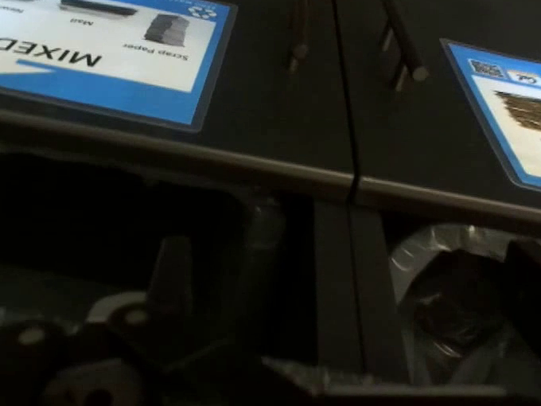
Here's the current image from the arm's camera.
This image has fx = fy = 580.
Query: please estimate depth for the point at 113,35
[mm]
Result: 416 millimetres
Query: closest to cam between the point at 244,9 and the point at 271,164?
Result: The point at 271,164
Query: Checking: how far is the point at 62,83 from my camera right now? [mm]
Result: 347 millimetres
